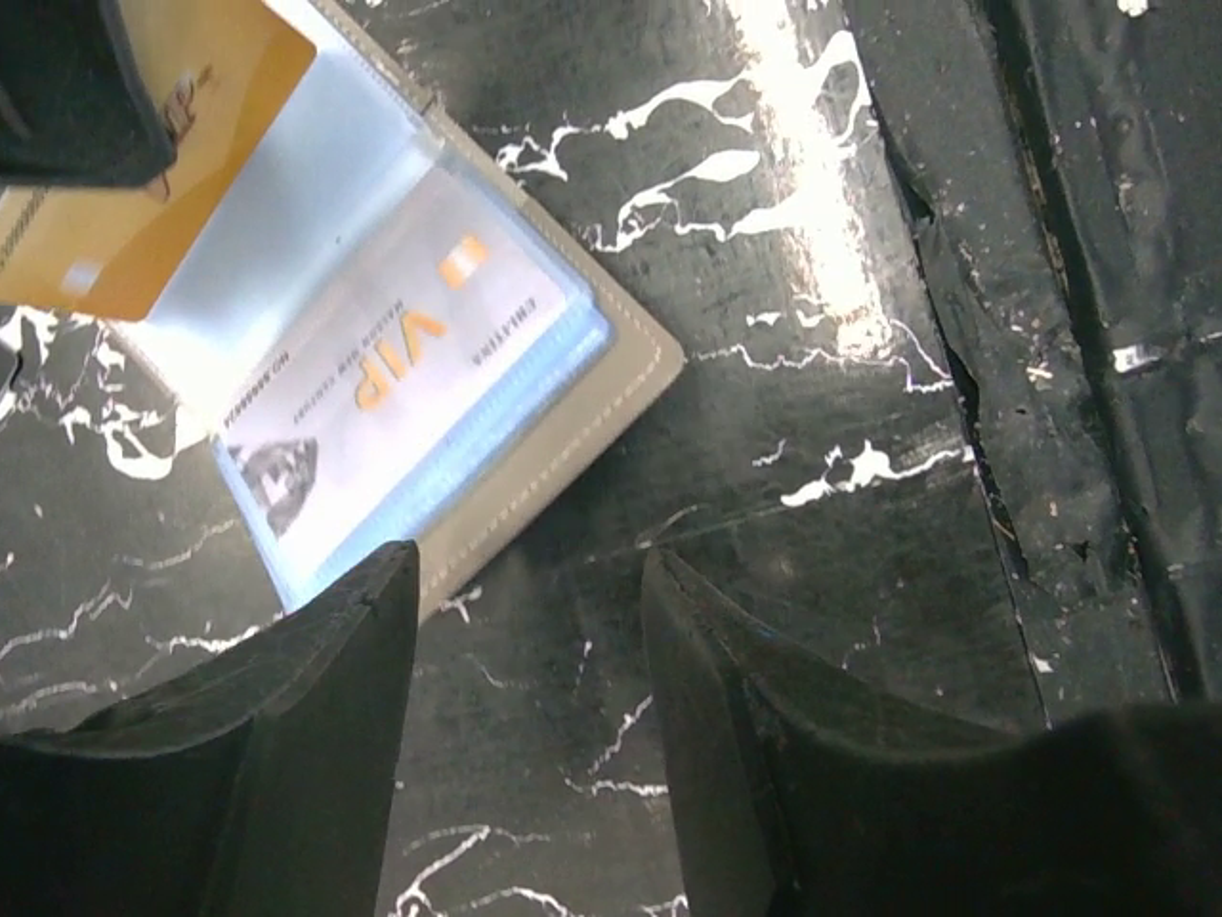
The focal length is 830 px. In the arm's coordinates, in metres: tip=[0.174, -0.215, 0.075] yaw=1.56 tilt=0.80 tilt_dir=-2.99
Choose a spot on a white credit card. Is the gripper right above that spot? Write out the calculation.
White credit card: at (438, 304)
Going straight down, the gripper lands at: (567, 514)
Offset right in the image ≈ -0.027 m
Offset up in the image ≈ 0.050 m
Image right, in the arm's axes = (cos(yaw), sin(yaw)) = (cos(1.56), sin(1.56)) = (0.011, 1.000)
Image up, in the arm's axes = (-sin(yaw), cos(yaw)) = (-1.000, 0.011)
Move = offset right · image right + offset up · image up = -0.027 · (0.011, 1.000) + 0.050 · (-1.000, 0.011) = (-0.050, -0.026) m
Target = tip + move = (0.174, -0.215) + (-0.050, -0.026) = (0.124, -0.241) m
Length of the move = √((-0.050)² + (-0.026)²) = 0.056 m
Lined up (within 0.02 m)? 0.056 ≥ 0.02, so no
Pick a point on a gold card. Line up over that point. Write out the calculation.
Gold card: at (79, 249)
Going straight down, the gripper lands at: (567, 514)
Offset right in the image ≈ -0.104 m
Offset up in the image ≈ 0.062 m
Image right, in the arm's axes = (cos(yaw), sin(yaw)) = (cos(1.56), sin(1.56)) = (0.011, 1.000)
Image up, in the arm's axes = (-sin(yaw), cos(yaw)) = (-1.000, 0.011)
Move = offset right · image right + offset up · image up = -0.104 · (0.011, 1.000) + 0.062 · (-1.000, 0.011) = (-0.063, -0.103) m
Target = tip + move = (0.174, -0.215) + (-0.063, -0.103) = (0.111, -0.318) m
Length of the move = √((-0.063)² + (-0.103)²) = 0.121 m
Lined up already (within 0.02 m)? 0.121 ≥ 0.02, so no
